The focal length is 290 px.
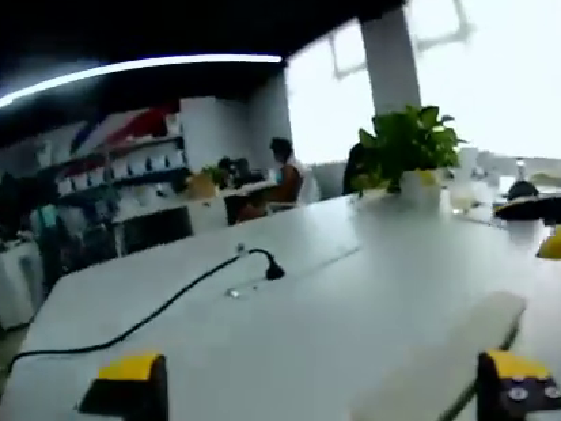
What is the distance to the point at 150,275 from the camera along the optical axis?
2.095ft

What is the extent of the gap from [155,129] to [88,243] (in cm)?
220.8

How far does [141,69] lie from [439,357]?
487.2 centimetres

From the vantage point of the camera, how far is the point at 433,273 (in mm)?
404

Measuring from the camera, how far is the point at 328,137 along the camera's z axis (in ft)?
11.670

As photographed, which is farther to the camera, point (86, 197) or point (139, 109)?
point (139, 109)

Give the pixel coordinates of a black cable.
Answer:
(158, 313)

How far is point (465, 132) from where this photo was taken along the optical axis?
1.996 m

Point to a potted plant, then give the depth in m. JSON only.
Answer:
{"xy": [405, 155], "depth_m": 0.864}

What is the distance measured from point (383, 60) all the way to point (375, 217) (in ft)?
7.866

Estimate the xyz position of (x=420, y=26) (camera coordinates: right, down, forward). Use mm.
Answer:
(1233, -1806, 2050)

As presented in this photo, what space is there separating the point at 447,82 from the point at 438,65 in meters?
0.188

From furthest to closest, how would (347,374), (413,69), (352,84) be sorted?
(352,84), (413,69), (347,374)

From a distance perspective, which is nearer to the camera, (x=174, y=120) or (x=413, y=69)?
(x=413, y=69)

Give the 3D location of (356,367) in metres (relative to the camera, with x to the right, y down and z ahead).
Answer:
(0.070, 0.154, 0.241)

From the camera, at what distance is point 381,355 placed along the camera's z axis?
9.86 inches

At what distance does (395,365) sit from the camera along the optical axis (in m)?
0.228

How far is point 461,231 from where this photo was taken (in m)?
0.580

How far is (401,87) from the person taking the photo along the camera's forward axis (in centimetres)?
240.9
